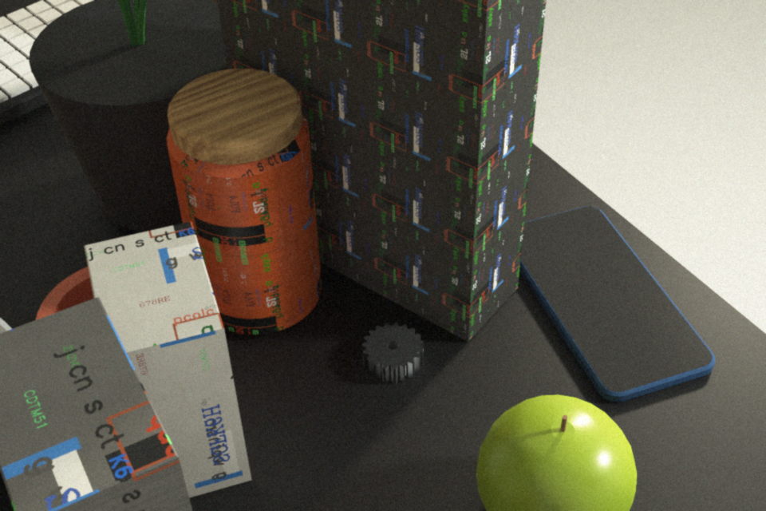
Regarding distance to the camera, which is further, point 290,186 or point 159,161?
point 159,161

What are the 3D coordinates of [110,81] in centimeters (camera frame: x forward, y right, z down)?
(65.2, -16.9, -10.8)

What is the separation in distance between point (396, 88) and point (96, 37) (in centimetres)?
23.9

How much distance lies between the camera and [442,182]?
0.58m

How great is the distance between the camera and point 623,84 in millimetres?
2204

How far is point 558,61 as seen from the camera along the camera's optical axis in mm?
2269

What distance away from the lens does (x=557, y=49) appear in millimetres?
2303

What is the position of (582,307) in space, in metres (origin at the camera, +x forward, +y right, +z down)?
(0.662, 0.125, 0.033)

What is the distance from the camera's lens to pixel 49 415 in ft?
1.32

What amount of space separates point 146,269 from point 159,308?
0.03 meters

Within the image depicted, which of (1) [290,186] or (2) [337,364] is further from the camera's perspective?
(2) [337,364]

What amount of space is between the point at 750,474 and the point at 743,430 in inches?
1.18

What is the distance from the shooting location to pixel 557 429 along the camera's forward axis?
513 mm

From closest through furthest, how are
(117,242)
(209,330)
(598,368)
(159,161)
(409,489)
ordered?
1. (209,330)
2. (117,242)
3. (409,489)
4. (598,368)
5. (159,161)

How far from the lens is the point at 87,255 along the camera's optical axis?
1.750 feet

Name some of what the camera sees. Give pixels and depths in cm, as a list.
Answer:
- gear [392,353]: 63.0 cm
- phone [609,306]: 66.3 cm

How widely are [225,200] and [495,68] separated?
0.541 ft

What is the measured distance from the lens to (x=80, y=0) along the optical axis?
3.051 ft
